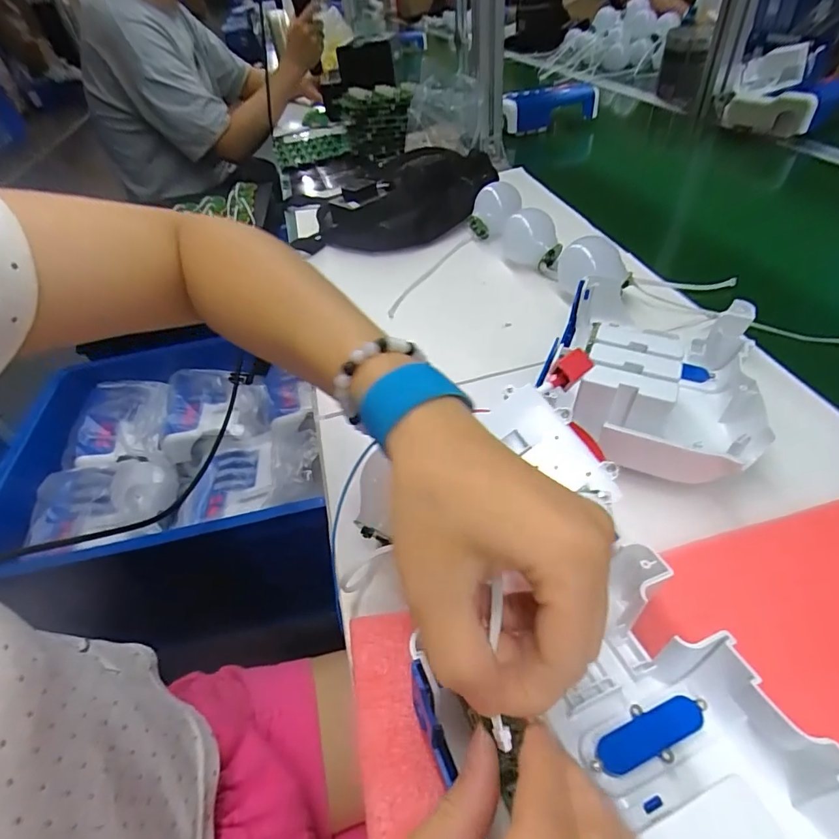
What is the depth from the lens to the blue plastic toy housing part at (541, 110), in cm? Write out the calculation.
Edges: (503, 115), (599, 99)
Real size across the view ~ 18.4 cm
Apparent size = sqrt((599 - 503)**2 + (115 - 99)**2) = 97 px
Focal length ~ 470 px
Depth = focal length * real size / apparent size = 470 * 18.4 / 97 = 89.2 cm
